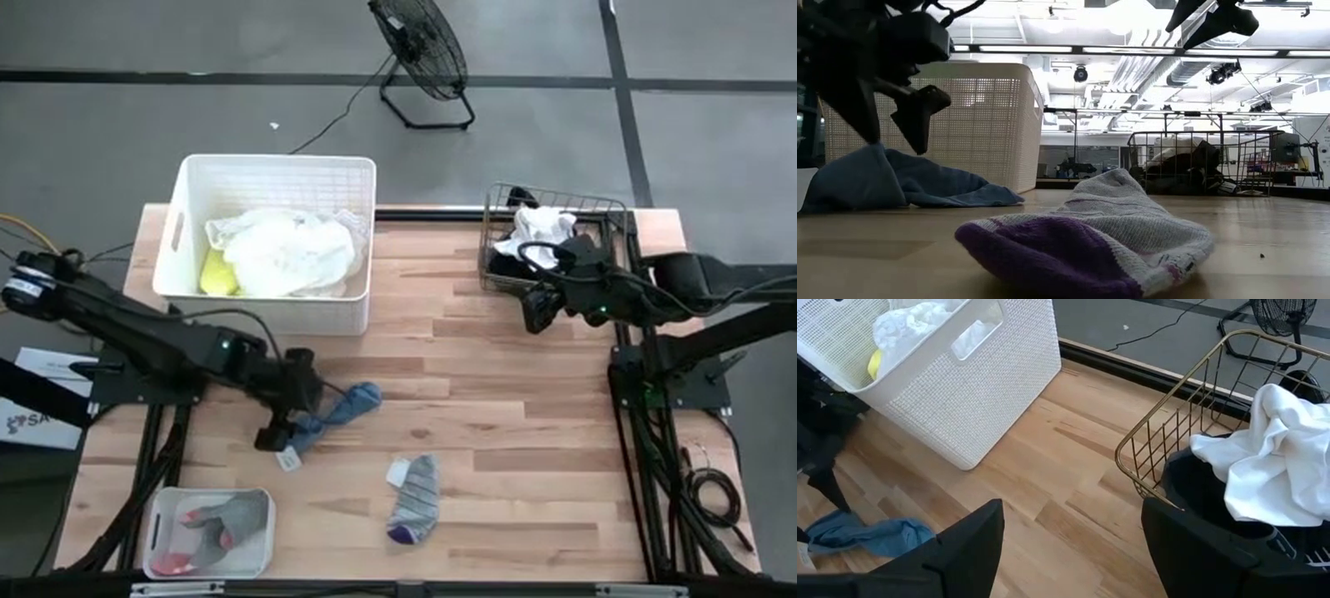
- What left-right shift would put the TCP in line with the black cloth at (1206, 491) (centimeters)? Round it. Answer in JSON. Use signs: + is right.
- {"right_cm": 16}
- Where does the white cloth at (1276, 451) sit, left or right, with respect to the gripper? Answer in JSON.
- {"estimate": "right"}
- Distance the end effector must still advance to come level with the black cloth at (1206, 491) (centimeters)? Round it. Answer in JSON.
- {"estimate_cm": 19}
